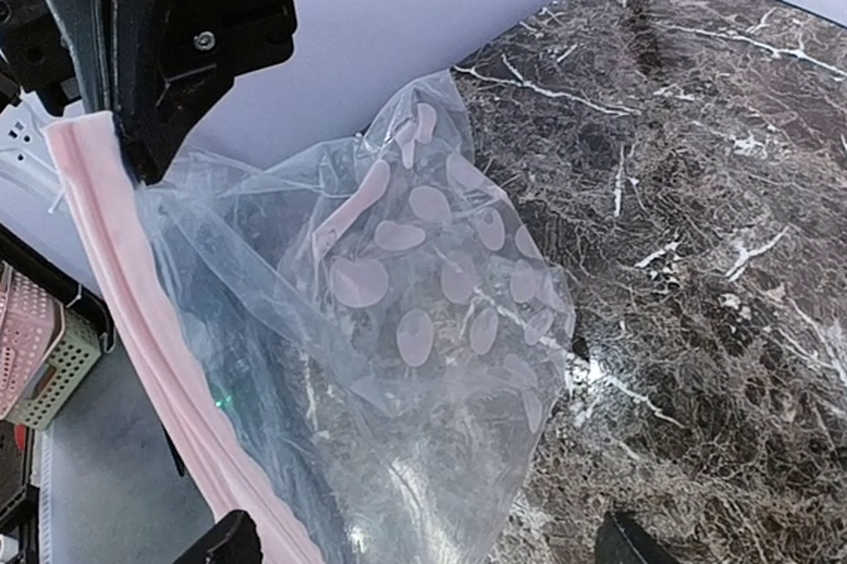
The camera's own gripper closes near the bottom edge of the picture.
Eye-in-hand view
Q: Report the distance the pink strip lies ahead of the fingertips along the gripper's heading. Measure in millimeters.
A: 9 millimeters
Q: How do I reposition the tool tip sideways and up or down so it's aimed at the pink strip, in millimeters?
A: left by 42 millimeters, up by 5 millimeters
